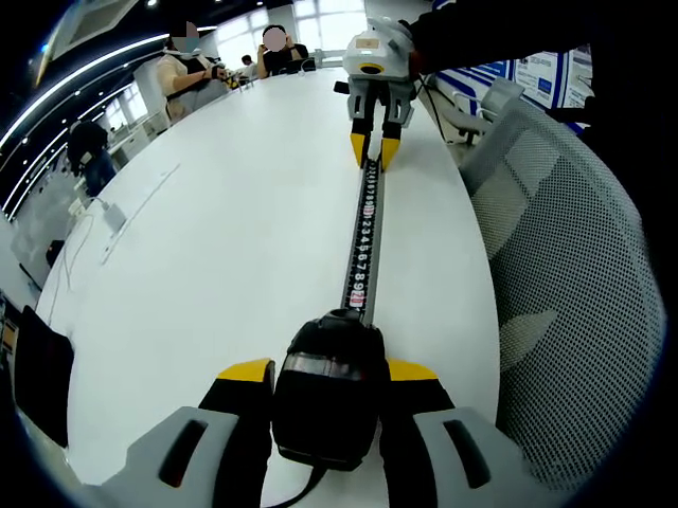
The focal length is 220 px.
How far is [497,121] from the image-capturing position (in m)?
0.201

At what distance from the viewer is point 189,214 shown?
288 millimetres

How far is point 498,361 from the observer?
0.137 m

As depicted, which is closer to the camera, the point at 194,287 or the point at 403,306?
the point at 403,306

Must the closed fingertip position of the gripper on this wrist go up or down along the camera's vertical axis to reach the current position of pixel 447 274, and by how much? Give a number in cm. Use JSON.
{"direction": "up", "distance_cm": 4.3}

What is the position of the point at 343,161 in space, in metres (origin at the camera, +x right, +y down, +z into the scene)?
(0.015, -0.146, 0.318)

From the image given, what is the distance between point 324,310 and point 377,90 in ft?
0.948

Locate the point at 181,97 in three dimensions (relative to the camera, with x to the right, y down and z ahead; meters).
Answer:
(-0.954, -1.003, 0.885)

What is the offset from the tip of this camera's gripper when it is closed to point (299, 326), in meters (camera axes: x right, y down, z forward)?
(-0.032, -0.002, 0.061)

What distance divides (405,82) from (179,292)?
0.371 metres

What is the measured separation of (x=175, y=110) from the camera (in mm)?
940

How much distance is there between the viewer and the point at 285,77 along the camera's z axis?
3.693ft

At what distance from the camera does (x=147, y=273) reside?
0.746 ft

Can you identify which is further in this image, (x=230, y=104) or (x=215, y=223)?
(x=230, y=104)

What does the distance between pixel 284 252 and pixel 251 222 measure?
0.069 meters

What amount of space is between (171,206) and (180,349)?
0.268 m

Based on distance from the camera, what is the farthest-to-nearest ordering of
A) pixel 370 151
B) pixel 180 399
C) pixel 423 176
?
pixel 370 151 > pixel 423 176 > pixel 180 399

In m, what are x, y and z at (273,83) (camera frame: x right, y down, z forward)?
(-0.365, -1.060, 1.022)

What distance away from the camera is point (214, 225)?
0.262 m

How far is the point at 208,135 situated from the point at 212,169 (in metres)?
0.283

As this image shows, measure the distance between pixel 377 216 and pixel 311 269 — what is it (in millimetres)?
93

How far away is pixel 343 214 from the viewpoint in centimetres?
24.9

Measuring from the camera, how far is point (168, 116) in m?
0.956

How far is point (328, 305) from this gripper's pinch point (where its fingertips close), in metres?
0.073

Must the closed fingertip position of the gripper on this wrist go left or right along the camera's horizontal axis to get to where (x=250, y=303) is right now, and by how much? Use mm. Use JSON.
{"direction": "left", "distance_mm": 80}

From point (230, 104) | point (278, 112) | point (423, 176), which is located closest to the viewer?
point (423, 176)

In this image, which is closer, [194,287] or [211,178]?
[194,287]
